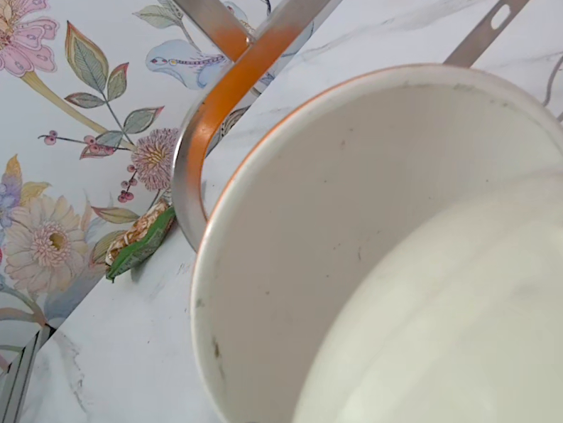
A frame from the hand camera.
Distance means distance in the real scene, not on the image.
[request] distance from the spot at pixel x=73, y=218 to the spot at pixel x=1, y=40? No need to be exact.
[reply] 231 mm
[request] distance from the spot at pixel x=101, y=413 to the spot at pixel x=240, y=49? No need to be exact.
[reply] 374 mm
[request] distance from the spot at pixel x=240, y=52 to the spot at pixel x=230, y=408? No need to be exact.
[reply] 118 mm
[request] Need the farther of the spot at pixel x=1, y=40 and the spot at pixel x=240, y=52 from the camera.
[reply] the spot at pixel x=1, y=40
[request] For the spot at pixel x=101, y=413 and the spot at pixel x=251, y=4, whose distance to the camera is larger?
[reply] the spot at pixel x=251, y=4
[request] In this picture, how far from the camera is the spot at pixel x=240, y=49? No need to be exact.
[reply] 183 mm
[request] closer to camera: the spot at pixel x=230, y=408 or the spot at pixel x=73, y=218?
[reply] the spot at pixel x=230, y=408
